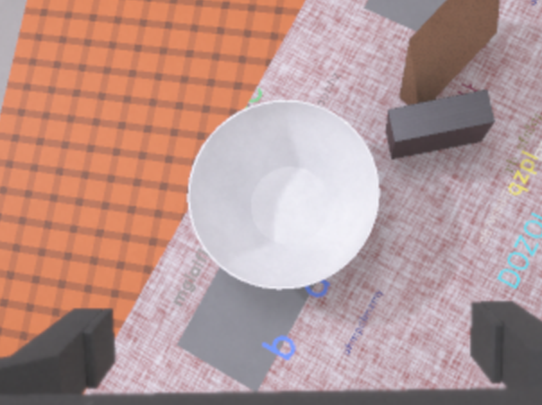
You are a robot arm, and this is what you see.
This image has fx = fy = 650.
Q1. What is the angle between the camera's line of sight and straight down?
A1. 13 deg

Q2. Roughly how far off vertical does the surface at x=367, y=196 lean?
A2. 29 deg

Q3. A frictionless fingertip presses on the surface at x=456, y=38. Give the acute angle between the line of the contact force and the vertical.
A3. 79 deg

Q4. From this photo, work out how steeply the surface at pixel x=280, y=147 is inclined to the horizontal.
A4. 51 deg

